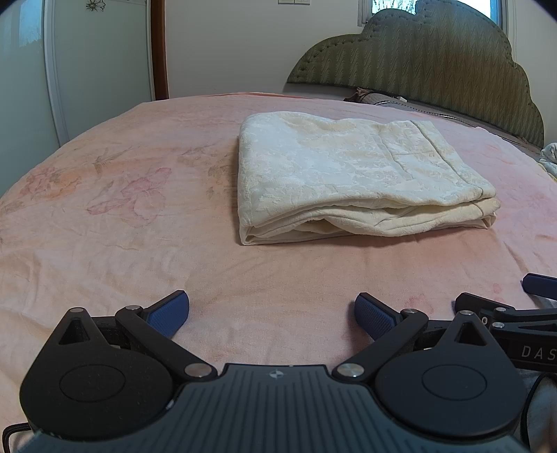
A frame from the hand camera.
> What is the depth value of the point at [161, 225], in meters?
0.198 meters.
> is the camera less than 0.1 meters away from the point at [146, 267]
No.
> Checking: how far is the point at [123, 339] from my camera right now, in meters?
0.083 meters.
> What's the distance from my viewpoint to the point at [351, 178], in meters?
0.219 meters.
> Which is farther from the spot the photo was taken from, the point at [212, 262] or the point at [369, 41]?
The point at [369, 41].
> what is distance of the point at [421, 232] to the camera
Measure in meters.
0.184 meters.
